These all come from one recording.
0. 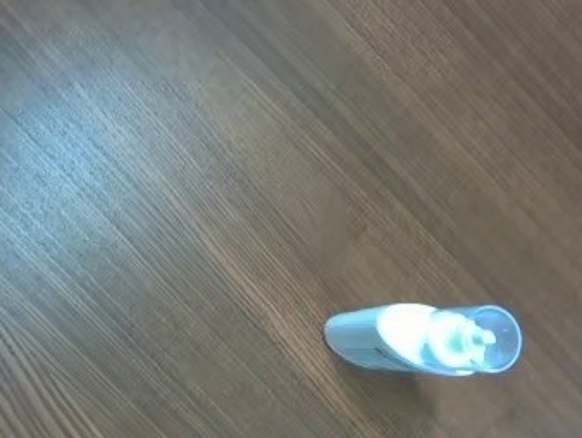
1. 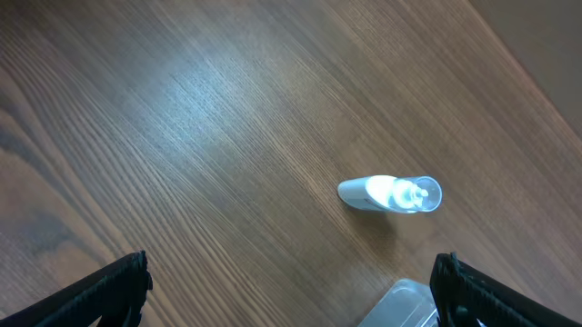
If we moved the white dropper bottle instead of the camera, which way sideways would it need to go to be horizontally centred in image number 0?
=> left
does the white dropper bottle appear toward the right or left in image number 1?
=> right
